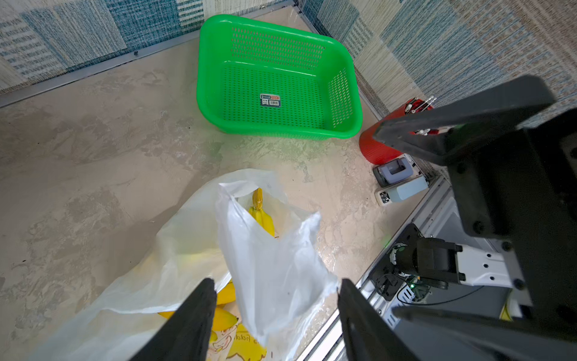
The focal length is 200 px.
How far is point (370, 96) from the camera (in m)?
0.689
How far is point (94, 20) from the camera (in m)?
0.408
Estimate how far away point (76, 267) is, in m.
0.349
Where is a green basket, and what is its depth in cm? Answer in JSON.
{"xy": [277, 87], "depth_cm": 56.0}
